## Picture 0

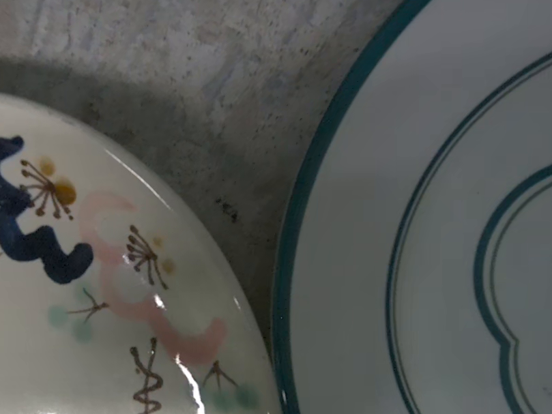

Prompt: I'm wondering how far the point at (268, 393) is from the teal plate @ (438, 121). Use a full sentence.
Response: From the teal plate @ (438, 121) to the point at (268, 393) it is 3.3 inches.

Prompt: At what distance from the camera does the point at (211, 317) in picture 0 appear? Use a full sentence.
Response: Seen from the camera, the point at (211, 317) in picture 0 lies at a depth of 5.0 inches.

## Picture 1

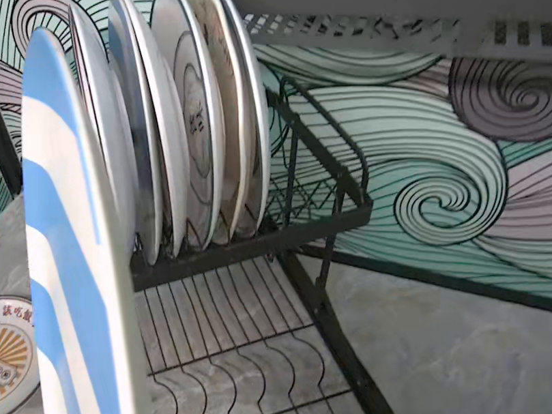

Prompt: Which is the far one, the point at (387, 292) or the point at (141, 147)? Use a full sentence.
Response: Of the two, the point at (387, 292) and the point at (141, 147), the farther is the point at (387, 292).

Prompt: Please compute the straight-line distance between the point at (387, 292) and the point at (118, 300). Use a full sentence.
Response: The actual distance between the point at (387, 292) and the point at (118, 300) is close to 24.2 inches.

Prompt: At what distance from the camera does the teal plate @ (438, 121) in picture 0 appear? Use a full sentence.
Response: The teal plate @ (438, 121) in picture 0 lies at roughly 5.7 inches from the camera.

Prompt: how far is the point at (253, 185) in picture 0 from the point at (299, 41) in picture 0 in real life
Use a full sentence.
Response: The segment joining the point at (299, 41) in picture 0 and the point at (253, 185) in picture 0 has a length of 1.6 inches.

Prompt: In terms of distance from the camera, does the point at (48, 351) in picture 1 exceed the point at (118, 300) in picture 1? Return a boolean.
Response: True

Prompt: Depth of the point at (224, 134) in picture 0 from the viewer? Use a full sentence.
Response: The distance from the camera to the point at (224, 134) in picture 0 is 5.7 inches.

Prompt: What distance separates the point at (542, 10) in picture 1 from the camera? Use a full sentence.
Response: In camera coordinates, the point at (542, 10) in picture 1 has a depth of 14.5 inches.

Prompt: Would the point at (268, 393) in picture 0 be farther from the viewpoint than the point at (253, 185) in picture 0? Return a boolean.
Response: False

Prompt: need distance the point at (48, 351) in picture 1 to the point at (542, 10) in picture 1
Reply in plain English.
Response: Straight-line distance, the point at (48, 351) in picture 1 to the point at (542, 10) in picture 1: 14.3 inches.

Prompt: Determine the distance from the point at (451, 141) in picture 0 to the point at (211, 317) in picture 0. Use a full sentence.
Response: The distance from the point at (451, 141) in picture 0 to the point at (211, 317) in picture 0 is 3.2 inches.

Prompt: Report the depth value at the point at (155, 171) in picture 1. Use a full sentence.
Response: Relative to the camera, the point at (155, 171) in picture 1 sits at a depth of 12.0 inches.

